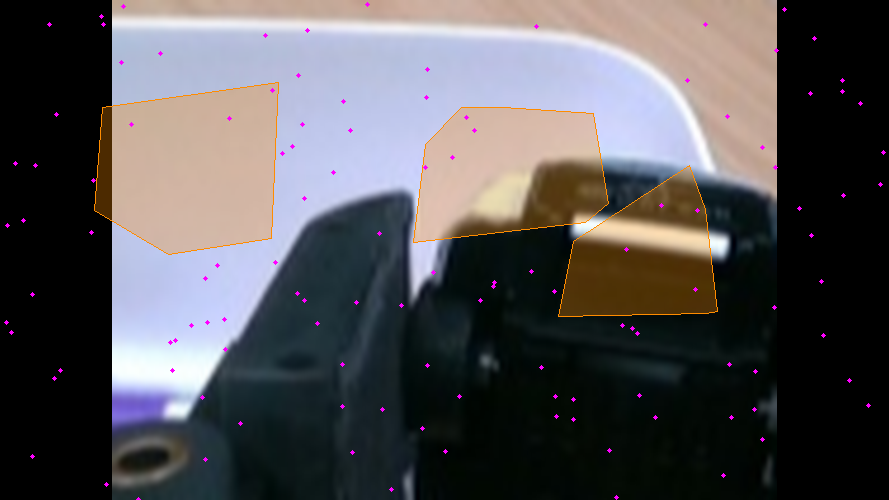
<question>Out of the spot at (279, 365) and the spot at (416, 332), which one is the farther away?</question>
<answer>spot at (416, 332)</answer>
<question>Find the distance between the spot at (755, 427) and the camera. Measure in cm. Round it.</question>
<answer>9</answer>
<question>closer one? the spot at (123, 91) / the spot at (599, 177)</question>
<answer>spot at (599, 177)</answer>
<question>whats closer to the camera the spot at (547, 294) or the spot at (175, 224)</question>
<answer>spot at (547, 294)</answer>
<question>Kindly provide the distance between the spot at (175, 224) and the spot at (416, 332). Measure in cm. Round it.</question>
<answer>24</answer>
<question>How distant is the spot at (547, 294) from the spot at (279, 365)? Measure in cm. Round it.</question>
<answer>3</answer>
